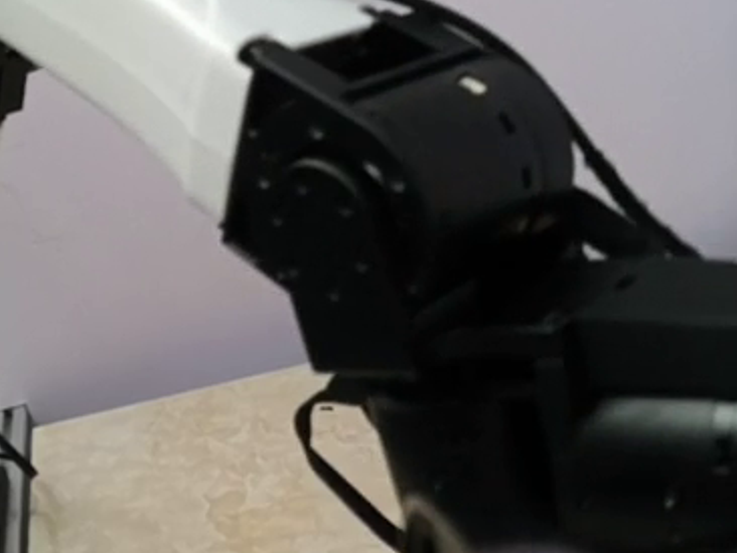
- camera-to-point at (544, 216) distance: 10.5 in
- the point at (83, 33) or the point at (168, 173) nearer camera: the point at (83, 33)
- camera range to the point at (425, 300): 9.4 in
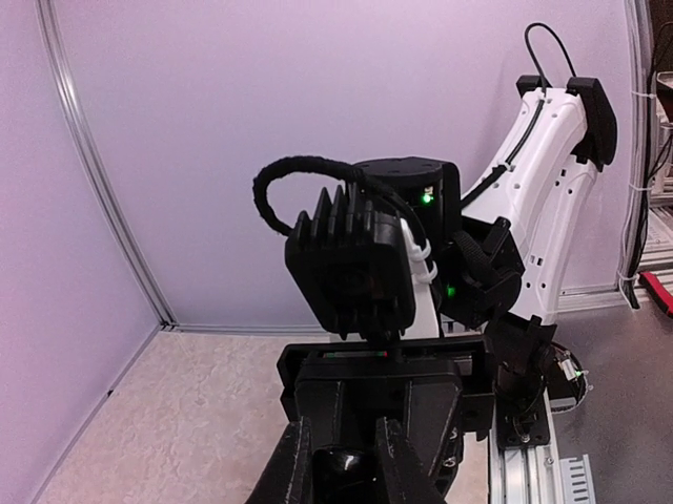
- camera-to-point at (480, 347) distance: 6.0 in
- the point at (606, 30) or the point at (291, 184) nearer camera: the point at (606, 30)
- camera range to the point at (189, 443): 19.9 in
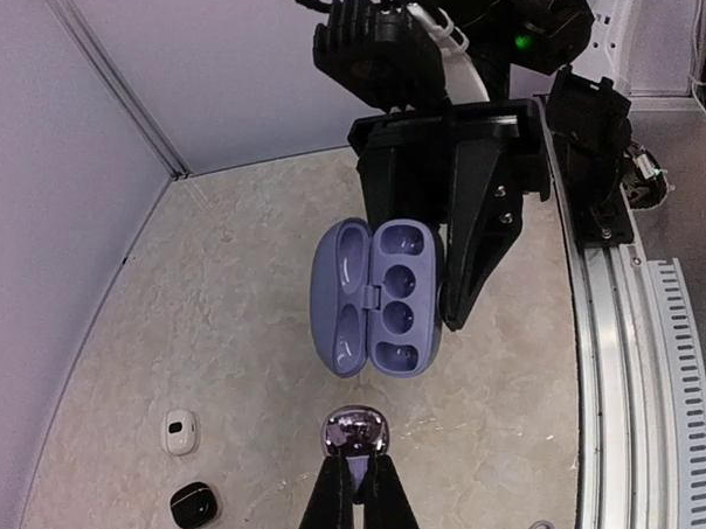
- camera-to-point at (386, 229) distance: 6.3 in
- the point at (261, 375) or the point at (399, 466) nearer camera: the point at (399, 466)
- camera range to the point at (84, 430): 18.7 in
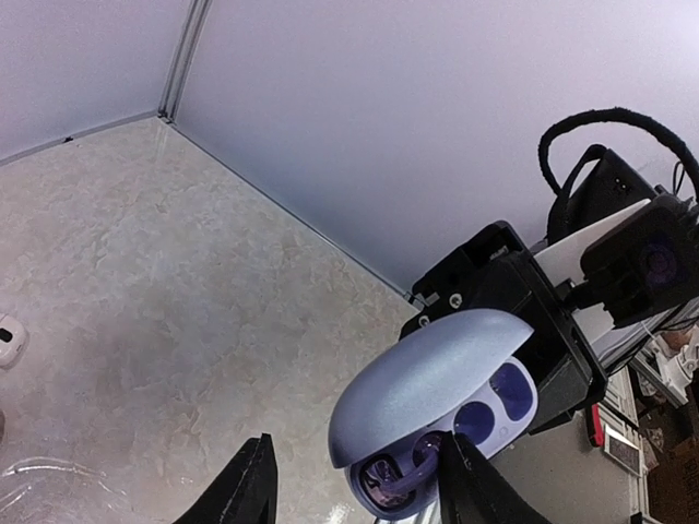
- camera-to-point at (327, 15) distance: 21.4 in
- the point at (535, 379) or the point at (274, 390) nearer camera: the point at (535, 379)
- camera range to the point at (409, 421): 3.0 in
